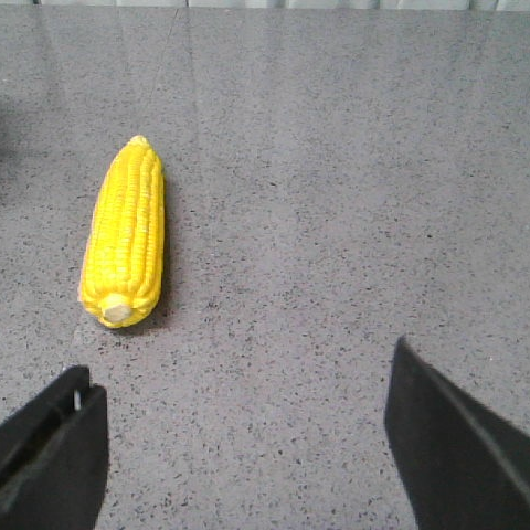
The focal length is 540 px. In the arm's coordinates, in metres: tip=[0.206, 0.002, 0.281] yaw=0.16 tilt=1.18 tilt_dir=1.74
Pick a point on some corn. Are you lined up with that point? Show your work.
Corn: pixel (127, 232)
Where the gripper would land, going straight down: below the picture
Error right in the picture: about -0.073 m
Error up in the picture: about 0.188 m
Picture right, in the arm's axes = (cos(yaw), sin(yaw)) = (cos(0.16), sin(0.16)) = (0.987, 0.159)
Picture up, in the arm's axes = (-sin(yaw), cos(yaw)) = (-0.159, 0.987)
Move = error right * picture right + error up * picture up = -0.073 * (0.987, 0.159) + 0.188 * (-0.159, 0.987) = (-0.102, 0.174) m
New position = tip + move = (0.206, 0.002) + (-0.102, 0.174) = (0.104, 0.176) m
Length of the move = sqrt((-0.102)^2 + 0.174^2) = 0.202 m
Lined up (within 0.02 m)? 0.202 >= 0.02, so no
